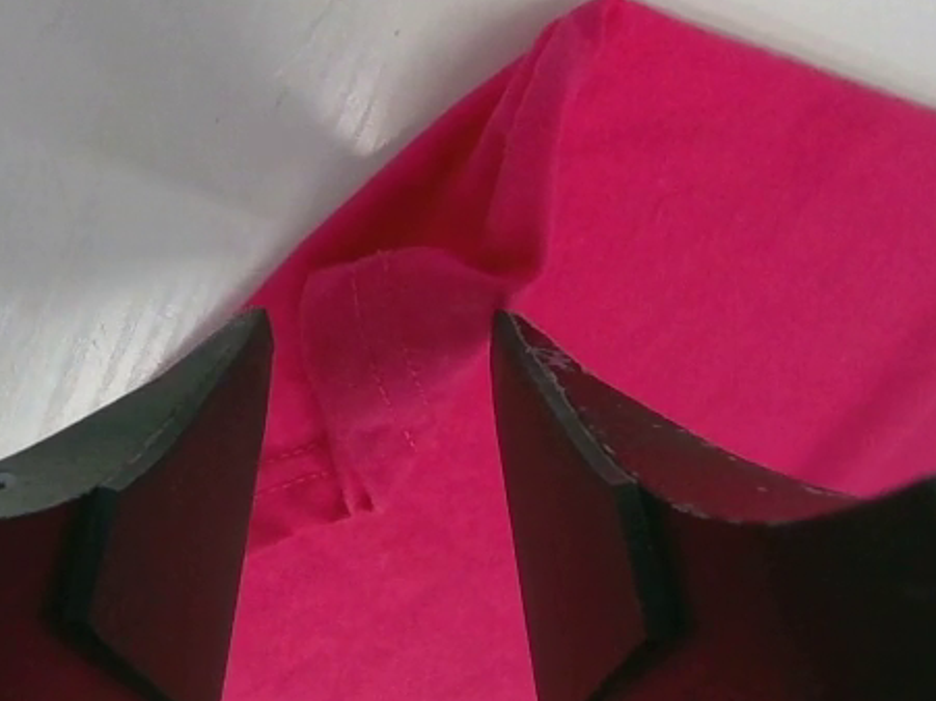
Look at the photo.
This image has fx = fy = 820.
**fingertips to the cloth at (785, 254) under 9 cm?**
no

